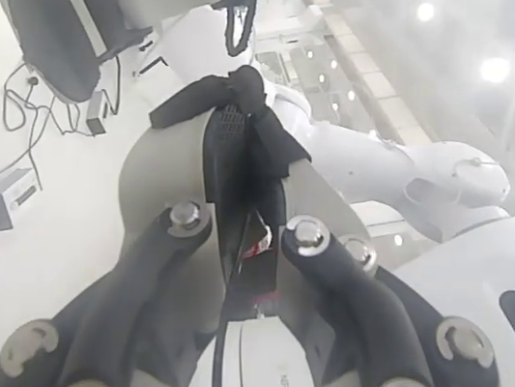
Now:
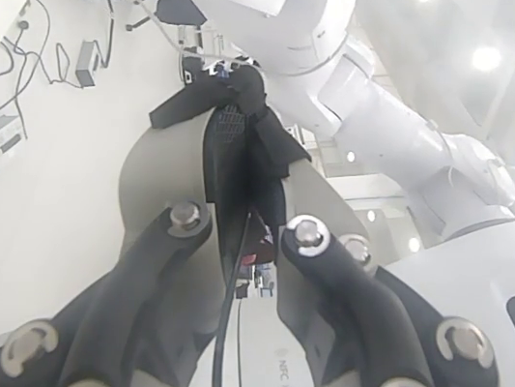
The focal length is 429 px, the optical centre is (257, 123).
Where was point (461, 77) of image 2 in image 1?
[472, 91]
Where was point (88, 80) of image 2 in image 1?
[99, 128]
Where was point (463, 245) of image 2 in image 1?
[454, 246]
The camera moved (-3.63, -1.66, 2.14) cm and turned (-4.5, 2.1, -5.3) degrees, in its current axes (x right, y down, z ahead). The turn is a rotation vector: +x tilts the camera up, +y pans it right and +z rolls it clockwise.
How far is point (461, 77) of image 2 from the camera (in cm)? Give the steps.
Match in image 1: (472, 91)
Lens distortion: small
Corrected for the turn = (472, 91) rotated by (4.5, -2.1, 5.3) degrees = (458, 77)
Disparity in x = 458 - 461 = -3 px, too small to triangulate
Depth ≈ 496.1 cm
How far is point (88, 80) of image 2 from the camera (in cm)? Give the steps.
Match in image 1: (99, 128)
Lens distortion: small
Corrected for the turn = (99, 128) rotated by (4.5, -2.1, 5.3) degrees = (82, 78)
Disparity in x = 82 - 88 = -6 px, too small to triangulate
Depth ≈ 247.6 cm
